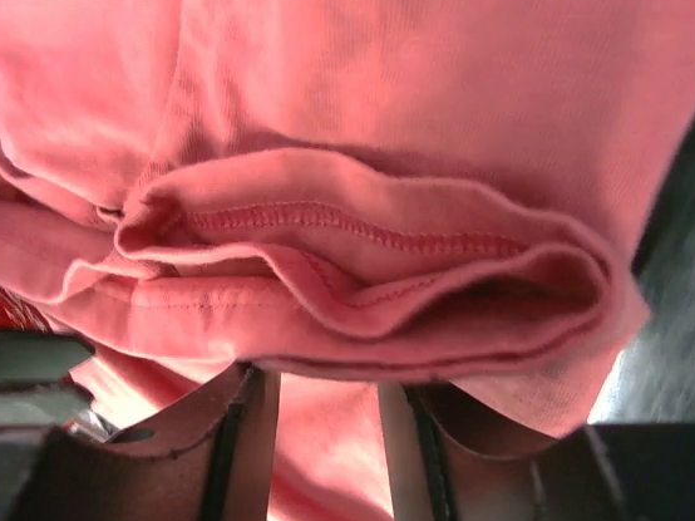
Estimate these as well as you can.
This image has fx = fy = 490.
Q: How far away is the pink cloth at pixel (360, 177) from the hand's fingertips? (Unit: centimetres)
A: 6.4
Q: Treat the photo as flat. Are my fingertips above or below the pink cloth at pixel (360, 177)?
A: below
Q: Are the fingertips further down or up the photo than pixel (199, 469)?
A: up
